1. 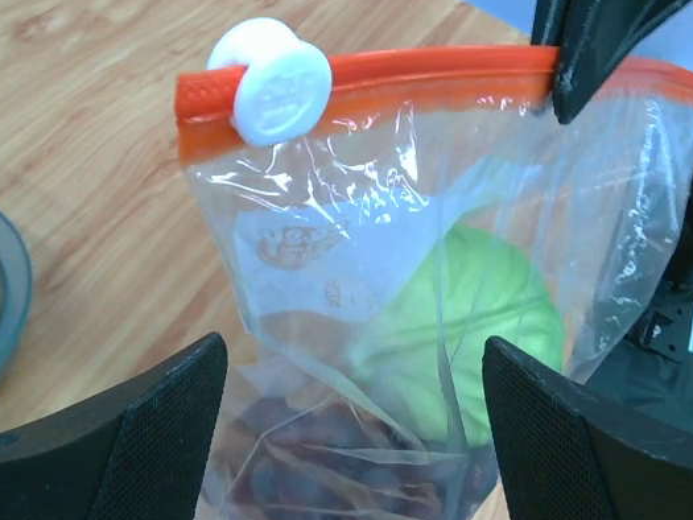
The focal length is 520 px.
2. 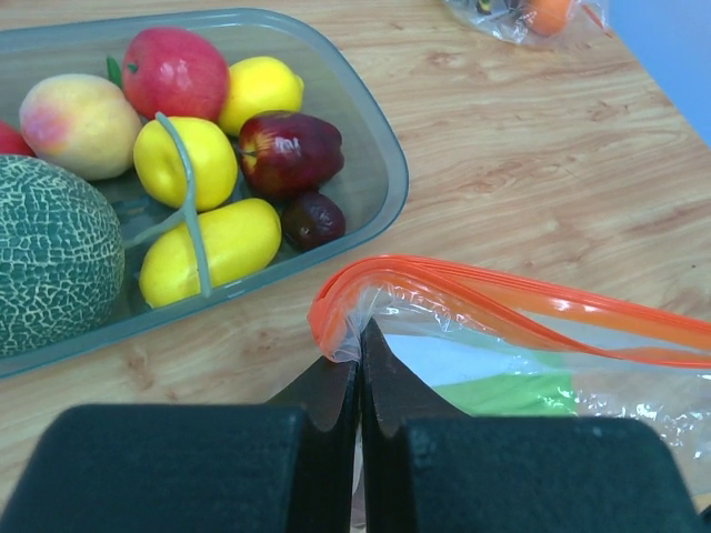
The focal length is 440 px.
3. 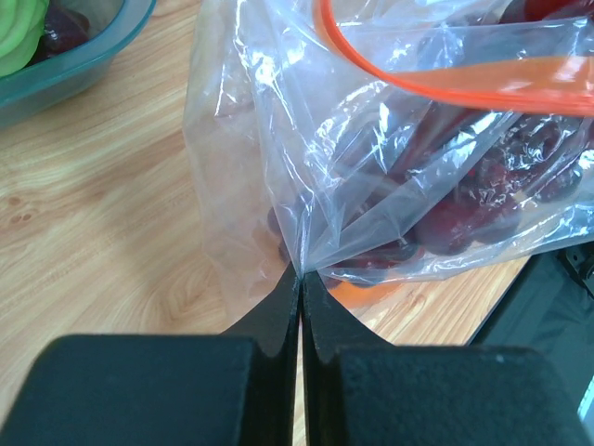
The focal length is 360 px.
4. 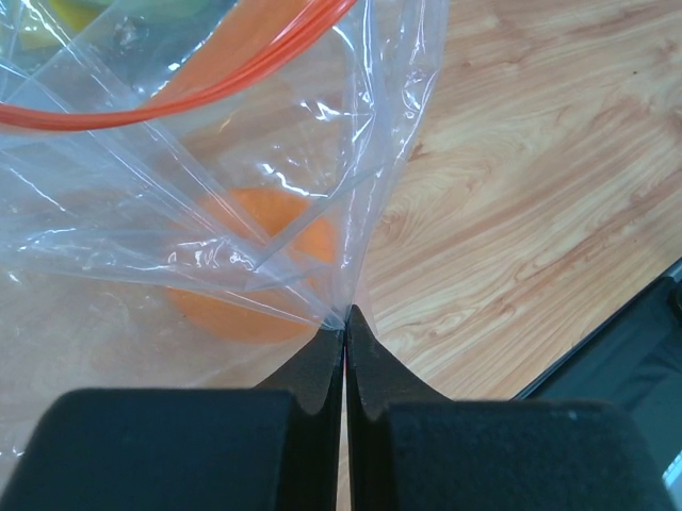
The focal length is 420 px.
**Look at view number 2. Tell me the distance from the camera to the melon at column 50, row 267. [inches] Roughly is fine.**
Maybe 9 inches.

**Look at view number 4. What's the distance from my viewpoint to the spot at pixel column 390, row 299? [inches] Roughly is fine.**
About 12 inches from the camera.

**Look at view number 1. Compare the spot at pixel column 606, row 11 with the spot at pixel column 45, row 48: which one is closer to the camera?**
The spot at pixel column 606, row 11 is closer to the camera.

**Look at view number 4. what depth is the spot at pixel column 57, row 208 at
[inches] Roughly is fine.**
9 inches from the camera.

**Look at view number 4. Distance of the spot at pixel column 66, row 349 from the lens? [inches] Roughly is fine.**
9 inches or so.

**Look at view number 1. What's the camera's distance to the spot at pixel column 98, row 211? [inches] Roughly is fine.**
16 inches from the camera.

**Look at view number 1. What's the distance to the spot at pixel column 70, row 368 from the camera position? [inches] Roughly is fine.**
The camera is 13 inches from the spot at pixel column 70, row 368.

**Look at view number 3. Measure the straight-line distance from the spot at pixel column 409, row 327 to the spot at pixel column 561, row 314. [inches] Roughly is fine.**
roughly 7 inches

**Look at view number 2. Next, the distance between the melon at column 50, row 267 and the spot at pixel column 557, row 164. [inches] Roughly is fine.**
It comes to 20 inches.

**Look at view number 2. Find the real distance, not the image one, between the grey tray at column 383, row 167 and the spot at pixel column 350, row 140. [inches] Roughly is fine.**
2 inches or so.

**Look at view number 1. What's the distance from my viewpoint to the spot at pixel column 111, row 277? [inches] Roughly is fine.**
The camera is 15 inches from the spot at pixel column 111, row 277.

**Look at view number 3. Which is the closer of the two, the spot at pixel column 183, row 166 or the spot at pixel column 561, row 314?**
That's the spot at pixel column 183, row 166.

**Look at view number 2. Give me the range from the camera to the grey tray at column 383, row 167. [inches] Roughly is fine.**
The camera is 14 inches from the grey tray at column 383, row 167.

